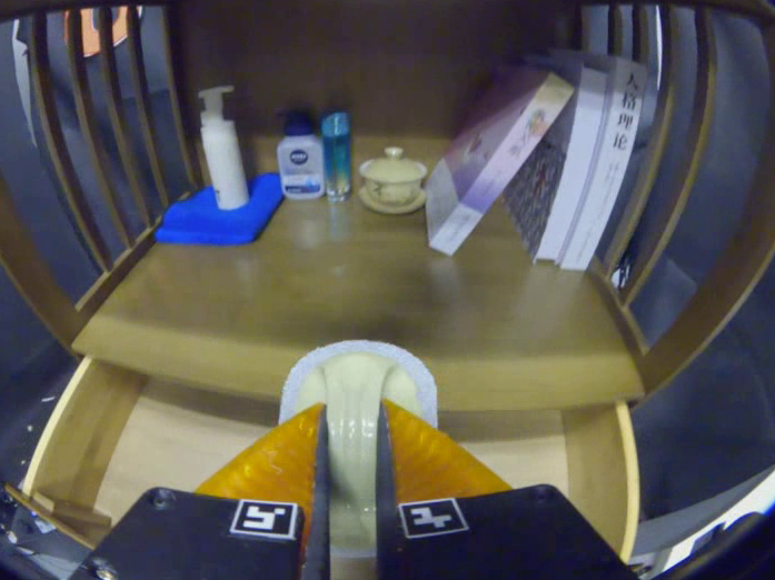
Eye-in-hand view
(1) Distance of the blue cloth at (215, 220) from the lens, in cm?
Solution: Maybe 39.7 centimeters.
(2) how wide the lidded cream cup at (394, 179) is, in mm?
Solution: Close to 73 millimeters.
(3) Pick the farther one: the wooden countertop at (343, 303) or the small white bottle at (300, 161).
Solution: Probably the small white bottle.
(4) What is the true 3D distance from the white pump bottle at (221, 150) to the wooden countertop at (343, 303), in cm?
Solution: Around 26.3 centimeters.
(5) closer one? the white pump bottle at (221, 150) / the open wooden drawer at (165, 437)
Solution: The open wooden drawer, I think.
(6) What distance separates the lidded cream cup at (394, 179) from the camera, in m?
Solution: Around 0.397 meters.
